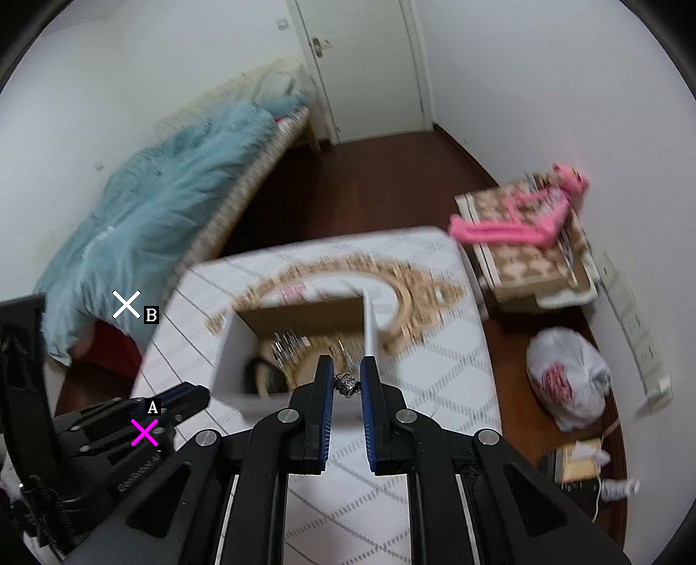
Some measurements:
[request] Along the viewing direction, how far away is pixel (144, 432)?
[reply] 10.5 centimetres.
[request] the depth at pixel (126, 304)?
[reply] 40.2 centimetres.
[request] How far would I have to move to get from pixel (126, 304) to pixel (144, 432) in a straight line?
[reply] 44.1 centimetres.
